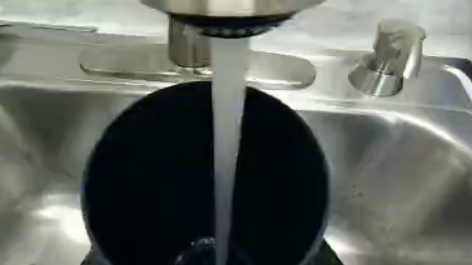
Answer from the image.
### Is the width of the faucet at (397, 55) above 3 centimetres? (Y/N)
Y.

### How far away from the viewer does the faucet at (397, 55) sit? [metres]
Approximately 0.274 metres.

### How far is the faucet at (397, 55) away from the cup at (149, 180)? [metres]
Just about 0.267 metres.

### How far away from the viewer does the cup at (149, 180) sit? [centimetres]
I'd estimate 13.8 centimetres.

